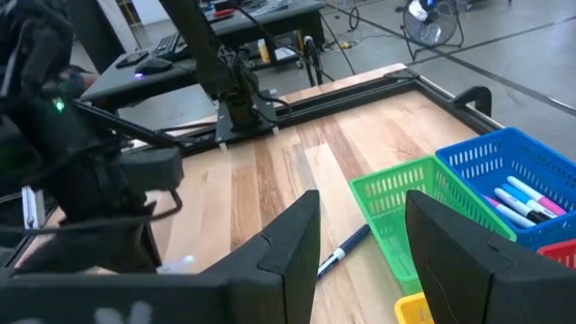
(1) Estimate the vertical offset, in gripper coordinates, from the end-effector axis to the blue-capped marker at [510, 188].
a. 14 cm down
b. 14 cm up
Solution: a
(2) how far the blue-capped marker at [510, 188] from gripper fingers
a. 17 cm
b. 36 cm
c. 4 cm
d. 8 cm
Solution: b
